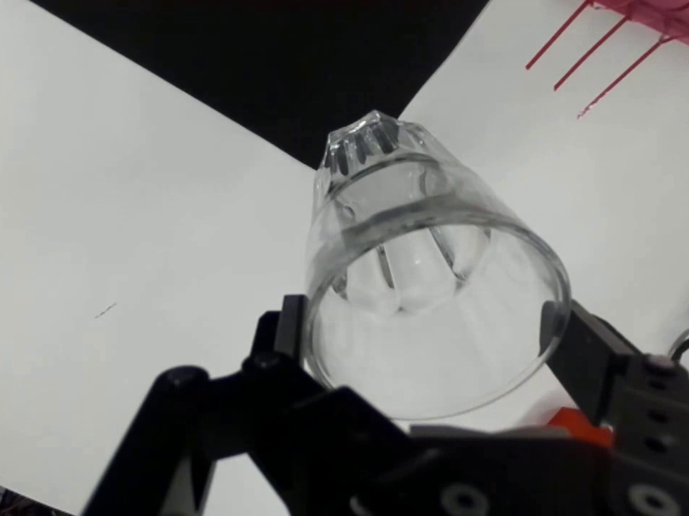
Depth to pixel (181, 405), please. Reply in plain English.
=> I'd say 3.9 inches.
What is the depth value of pixel (593, 375)? Reply in plain English.
=> Maybe 5.4 inches.
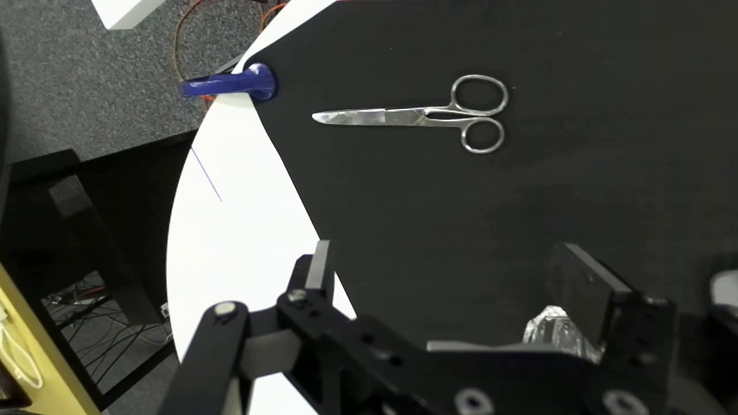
Depth to the scissors at (398, 117), please. Reply in plain English.
=> I'd say 11.7 inches.
What is the depth value of pixel (54, 261)? Reply in plain English.
=> Maybe 63.3 inches.
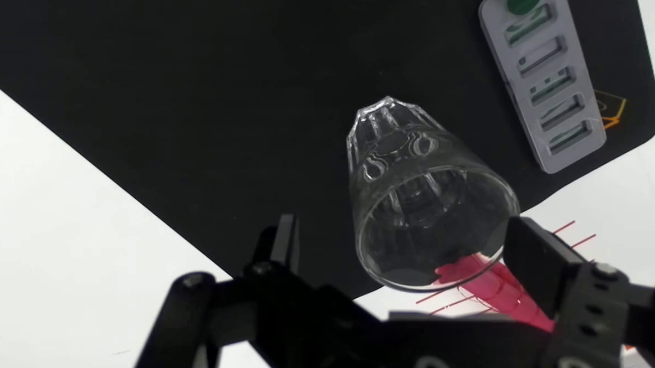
Depth to pixel (567, 48), please. Reply in plain English.
=> I'd say 10.0 inches.
What is the depth value of the grey pill box at (547, 82)? Reply in plain English.
=> Maybe 10.4 inches.
